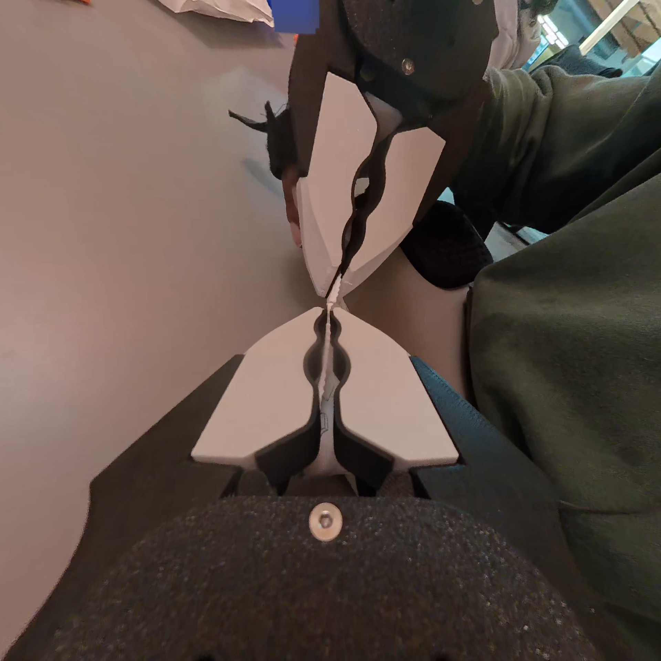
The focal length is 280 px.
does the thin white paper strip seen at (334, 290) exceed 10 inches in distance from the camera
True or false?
False.
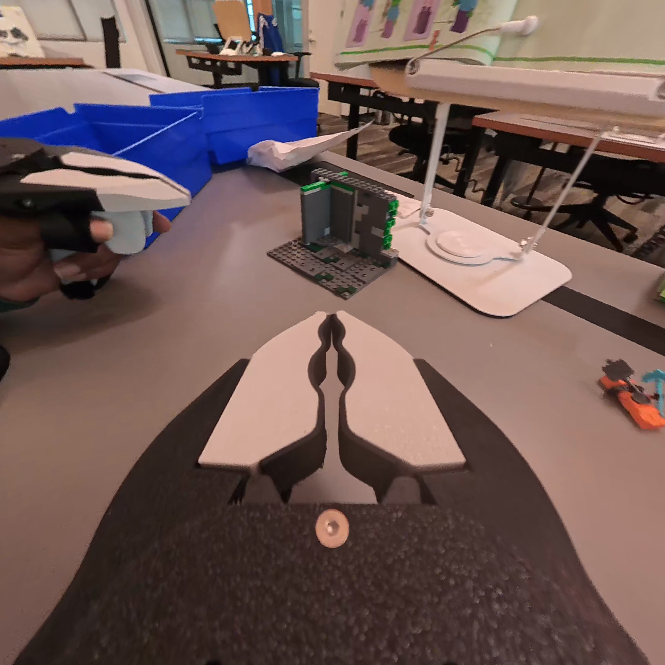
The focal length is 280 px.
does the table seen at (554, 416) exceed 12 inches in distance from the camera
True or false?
False.
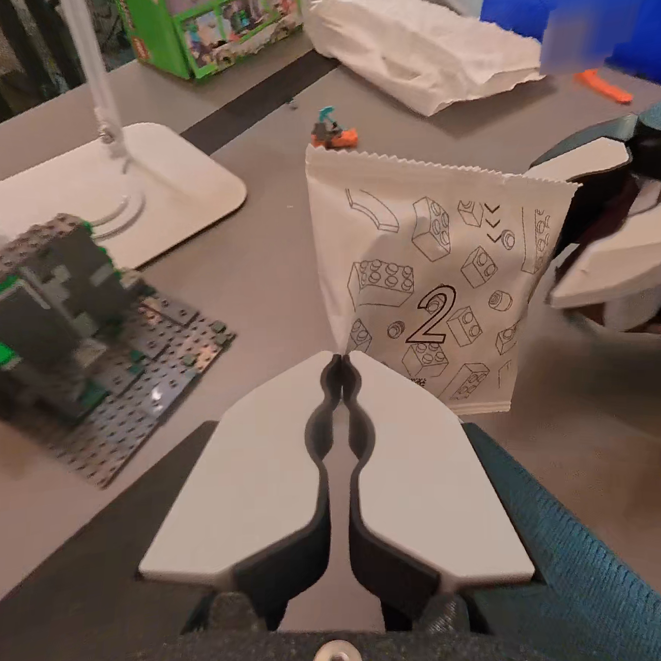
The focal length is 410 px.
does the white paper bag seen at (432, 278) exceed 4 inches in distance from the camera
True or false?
True.
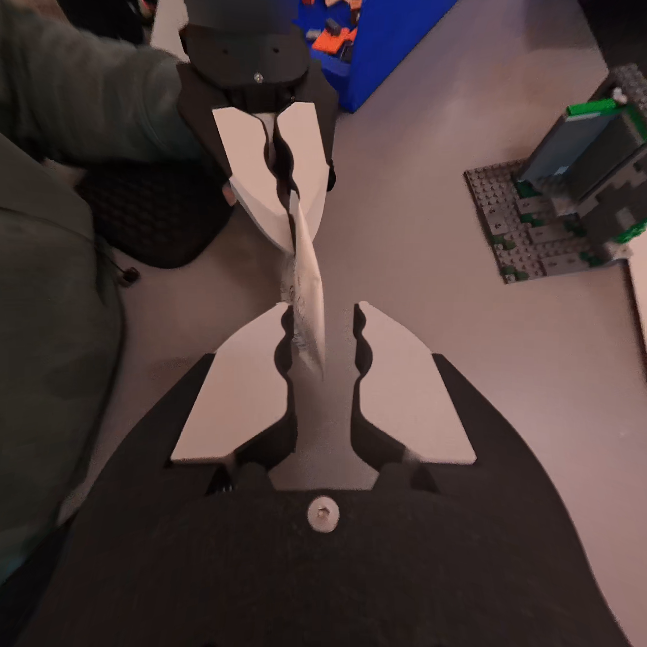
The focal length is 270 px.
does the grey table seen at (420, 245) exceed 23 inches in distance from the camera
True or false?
False.
